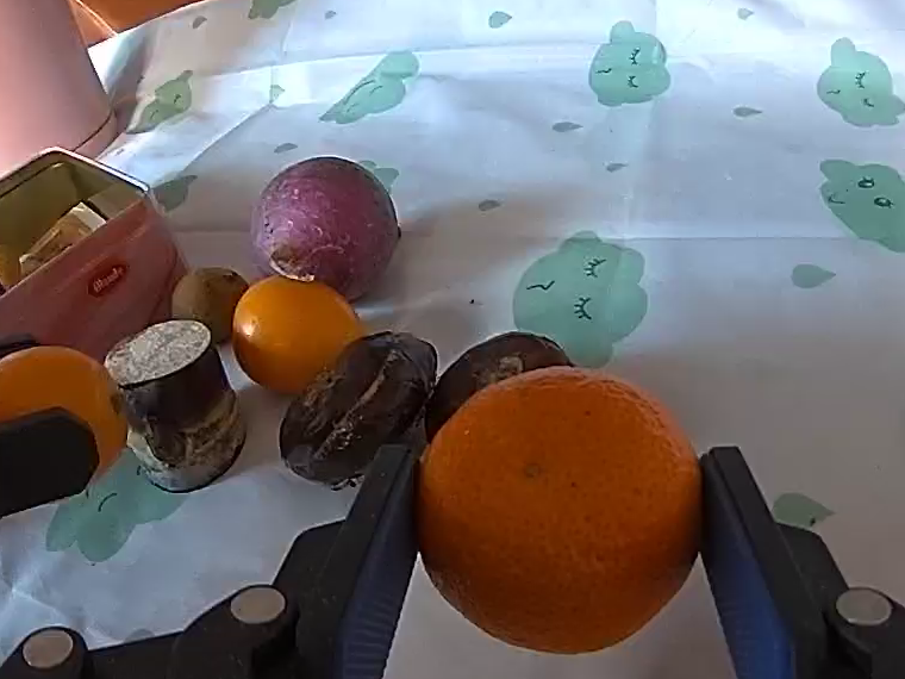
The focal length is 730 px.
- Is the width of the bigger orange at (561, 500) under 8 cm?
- yes
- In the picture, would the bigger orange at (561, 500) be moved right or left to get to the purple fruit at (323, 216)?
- left
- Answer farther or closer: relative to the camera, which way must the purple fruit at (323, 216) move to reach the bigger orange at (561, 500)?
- closer
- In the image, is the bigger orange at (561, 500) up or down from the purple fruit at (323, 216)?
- down
